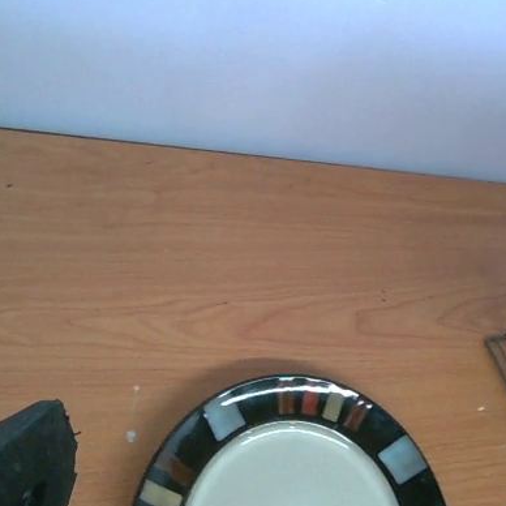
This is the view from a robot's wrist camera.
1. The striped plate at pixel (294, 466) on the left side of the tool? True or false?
True.
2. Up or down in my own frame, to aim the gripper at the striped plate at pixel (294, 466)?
down
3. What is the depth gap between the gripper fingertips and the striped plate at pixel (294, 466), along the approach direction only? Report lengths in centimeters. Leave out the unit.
19.6
